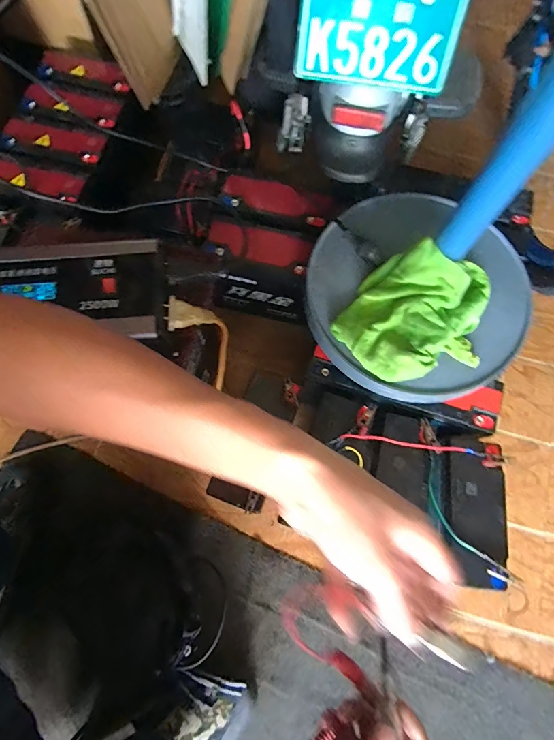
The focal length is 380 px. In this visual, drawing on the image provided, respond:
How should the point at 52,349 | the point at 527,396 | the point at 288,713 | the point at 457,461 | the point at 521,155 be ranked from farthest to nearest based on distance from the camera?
the point at 527,396 → the point at 288,713 → the point at 457,461 → the point at 521,155 → the point at 52,349

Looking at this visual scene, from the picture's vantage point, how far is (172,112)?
28.68 inches

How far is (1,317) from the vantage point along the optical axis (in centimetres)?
21.7

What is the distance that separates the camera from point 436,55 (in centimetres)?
40.7

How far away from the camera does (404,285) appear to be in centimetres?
45.5

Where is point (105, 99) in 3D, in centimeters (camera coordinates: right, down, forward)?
(-28.3, -44.7, 62.8)

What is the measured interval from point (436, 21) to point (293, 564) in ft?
2.291

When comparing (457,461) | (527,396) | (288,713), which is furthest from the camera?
(527,396)

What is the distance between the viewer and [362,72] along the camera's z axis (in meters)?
0.420

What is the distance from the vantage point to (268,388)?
0.511m

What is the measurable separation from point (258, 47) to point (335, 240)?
1.042 feet

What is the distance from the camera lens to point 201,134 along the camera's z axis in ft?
2.639

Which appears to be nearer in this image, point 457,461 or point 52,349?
point 52,349

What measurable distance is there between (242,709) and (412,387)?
1.583ft

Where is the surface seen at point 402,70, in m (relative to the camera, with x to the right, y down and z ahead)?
(0.138, -0.328, 0.417)

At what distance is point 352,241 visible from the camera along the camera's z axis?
1.695 feet

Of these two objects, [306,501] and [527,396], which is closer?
[306,501]

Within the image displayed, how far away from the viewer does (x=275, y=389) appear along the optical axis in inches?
20.11

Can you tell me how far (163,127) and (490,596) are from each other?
0.997 m

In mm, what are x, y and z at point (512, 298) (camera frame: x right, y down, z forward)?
(310, -94, 501)

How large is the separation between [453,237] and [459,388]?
18.9 cm

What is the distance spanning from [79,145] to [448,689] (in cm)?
99.0

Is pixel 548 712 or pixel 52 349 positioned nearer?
pixel 52 349
